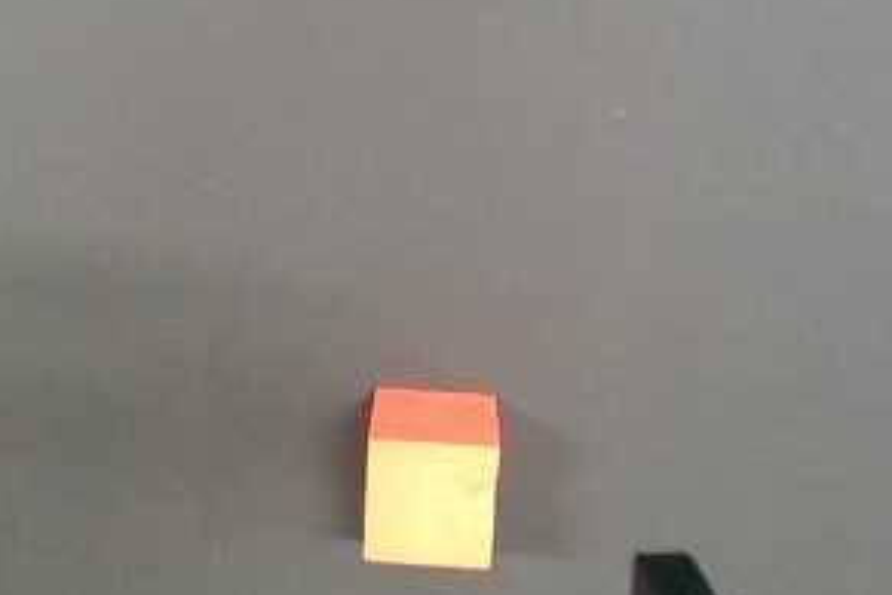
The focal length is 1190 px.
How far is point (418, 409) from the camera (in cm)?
59.2
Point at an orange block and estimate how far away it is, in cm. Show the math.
Pixel: (436, 440)
Edge pixels: (426, 566), (437, 395)
Apparent size = sqrt((437 - 426)^2 + (566 - 395)^2) = 171 px
Actual size ≈ 8.2 cm
Distance = focal length * actual size / apparent size = 1190 * 8.2 / 171 = 57.1 cm
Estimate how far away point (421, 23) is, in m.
0.565
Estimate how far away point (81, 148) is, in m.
0.592
